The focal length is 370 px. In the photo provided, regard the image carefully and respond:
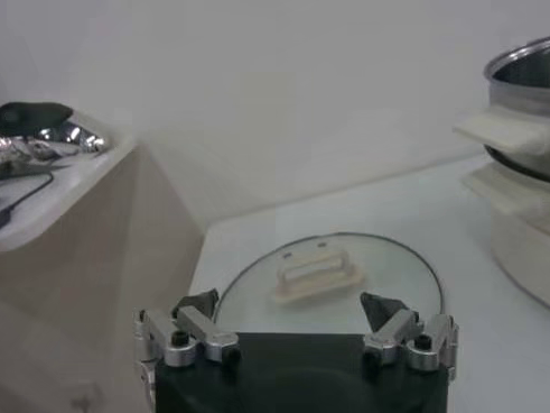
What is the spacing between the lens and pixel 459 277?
432 millimetres

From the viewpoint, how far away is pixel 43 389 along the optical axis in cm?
96.3

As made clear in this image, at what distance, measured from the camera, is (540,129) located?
271mm

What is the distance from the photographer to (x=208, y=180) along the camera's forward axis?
27.99 inches

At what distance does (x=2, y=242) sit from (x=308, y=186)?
19.22 inches

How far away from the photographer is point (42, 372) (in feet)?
3.07

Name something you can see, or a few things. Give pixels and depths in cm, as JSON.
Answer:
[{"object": "cover", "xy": [328, 281], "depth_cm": 43.8}]

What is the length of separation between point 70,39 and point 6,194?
0.28 meters

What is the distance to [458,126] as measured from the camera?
0.33 metres

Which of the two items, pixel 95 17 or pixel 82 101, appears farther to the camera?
pixel 82 101

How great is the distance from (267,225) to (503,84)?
440 mm

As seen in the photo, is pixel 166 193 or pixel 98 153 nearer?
pixel 98 153

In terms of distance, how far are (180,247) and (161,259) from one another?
2.12 inches

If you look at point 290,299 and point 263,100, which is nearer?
point 290,299

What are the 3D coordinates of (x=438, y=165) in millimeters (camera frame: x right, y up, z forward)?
(303, 76, 679)

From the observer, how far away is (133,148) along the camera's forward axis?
2.249 feet

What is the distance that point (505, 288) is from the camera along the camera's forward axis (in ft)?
1.31

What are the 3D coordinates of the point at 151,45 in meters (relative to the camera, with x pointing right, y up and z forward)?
(-0.204, 0.266, 0.609)
